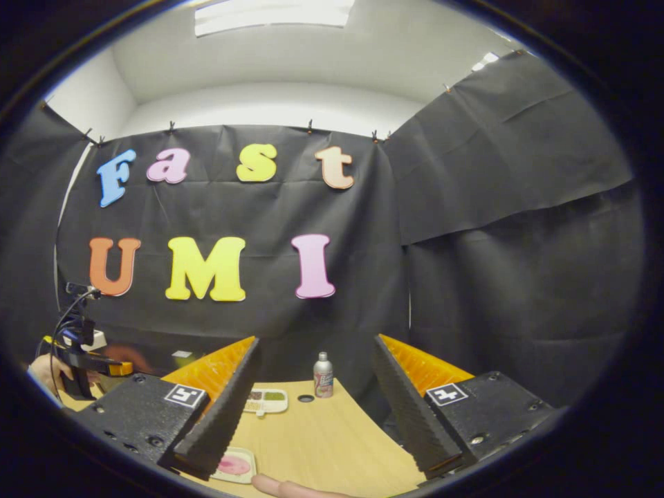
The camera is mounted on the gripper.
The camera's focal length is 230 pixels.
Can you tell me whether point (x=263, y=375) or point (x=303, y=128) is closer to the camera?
point (x=263, y=375)
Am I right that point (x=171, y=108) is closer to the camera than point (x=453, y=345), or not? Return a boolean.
false
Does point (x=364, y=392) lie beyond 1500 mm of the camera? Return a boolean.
false
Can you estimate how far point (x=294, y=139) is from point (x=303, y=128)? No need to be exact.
Just about 108 mm.
